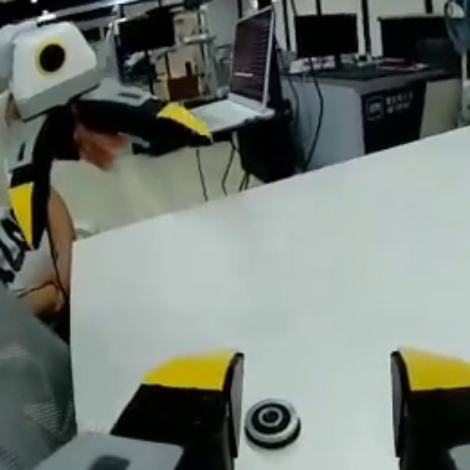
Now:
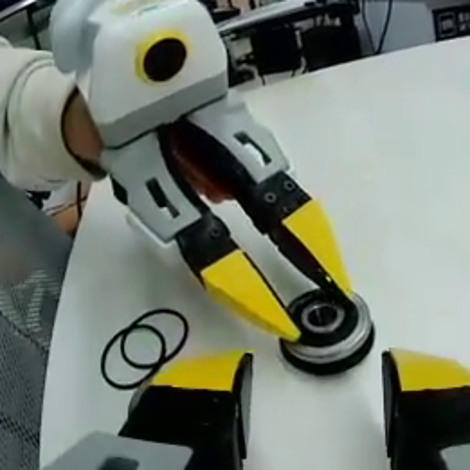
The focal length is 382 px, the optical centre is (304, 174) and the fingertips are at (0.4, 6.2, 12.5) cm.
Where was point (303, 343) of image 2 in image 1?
[261, 433]
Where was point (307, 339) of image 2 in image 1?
[263, 431]
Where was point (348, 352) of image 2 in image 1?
[285, 436]
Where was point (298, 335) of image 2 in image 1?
[258, 430]
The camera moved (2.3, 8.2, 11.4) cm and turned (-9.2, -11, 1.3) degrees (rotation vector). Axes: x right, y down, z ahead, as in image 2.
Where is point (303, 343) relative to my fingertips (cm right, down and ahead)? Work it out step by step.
In image 1: (261, 433)
Lens distortion: too large to triangulate
Depth ≈ 15.3 cm
Right of the camera ≈ 0.0 cm
Down from the camera ≈ 7.3 cm
Offset = (right, down, depth) − fingertips = (0.0, 7.3, 15.3) − (0.4, 6.2, 12.5) = (-0.4, 1.1, 2.8) cm
Between the fingers? no
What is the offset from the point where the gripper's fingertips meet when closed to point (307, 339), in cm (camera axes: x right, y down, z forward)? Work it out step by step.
In image 1: (263, 431)
Lens distortion: too large to triangulate
Depth ≈ 15.4 cm
Right of the camera ≈ 0.1 cm
Down from the camera ≈ 7.1 cm
Offset = (right, down, depth) − fingertips = (0.1, 7.1, 15.4) − (0.4, 6.2, 12.5) = (-0.3, 0.9, 2.9) cm
Between the fingers? no
